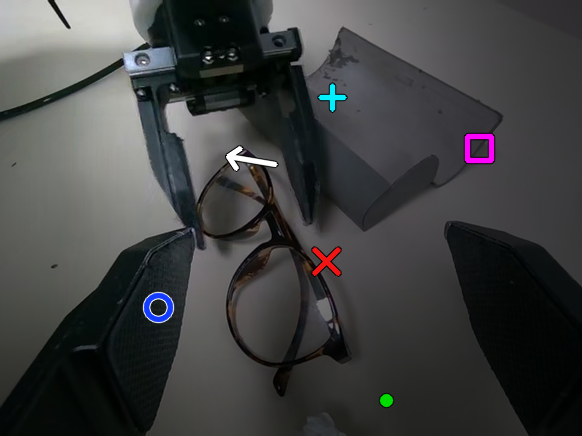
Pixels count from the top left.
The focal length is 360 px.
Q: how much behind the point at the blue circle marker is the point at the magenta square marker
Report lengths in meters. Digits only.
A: 0.151
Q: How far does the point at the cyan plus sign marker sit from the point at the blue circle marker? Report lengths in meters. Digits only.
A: 0.232
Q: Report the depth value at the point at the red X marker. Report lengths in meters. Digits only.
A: 0.185
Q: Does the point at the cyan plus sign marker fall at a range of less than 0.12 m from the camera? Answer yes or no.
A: no
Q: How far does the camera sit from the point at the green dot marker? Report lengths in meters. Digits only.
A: 0.142
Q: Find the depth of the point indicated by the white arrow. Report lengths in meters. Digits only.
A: 0.231
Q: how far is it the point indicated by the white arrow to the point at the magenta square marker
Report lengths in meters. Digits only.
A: 0.160
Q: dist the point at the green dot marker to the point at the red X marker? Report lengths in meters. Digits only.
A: 0.069
